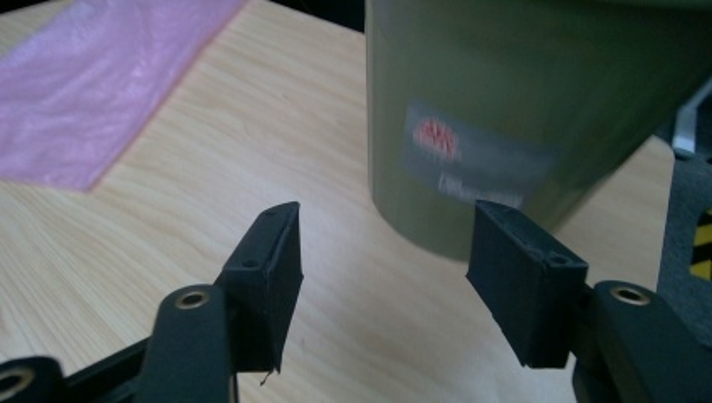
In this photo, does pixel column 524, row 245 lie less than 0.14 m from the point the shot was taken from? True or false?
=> true
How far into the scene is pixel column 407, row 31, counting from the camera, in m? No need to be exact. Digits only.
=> 0.15
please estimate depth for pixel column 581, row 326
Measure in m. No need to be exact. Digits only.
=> 0.07
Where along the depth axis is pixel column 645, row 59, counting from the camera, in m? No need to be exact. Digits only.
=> 0.13
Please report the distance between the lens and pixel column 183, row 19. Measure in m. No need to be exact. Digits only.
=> 0.51
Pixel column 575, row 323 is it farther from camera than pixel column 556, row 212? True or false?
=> false
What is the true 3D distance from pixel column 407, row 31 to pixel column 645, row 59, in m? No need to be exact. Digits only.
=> 0.09
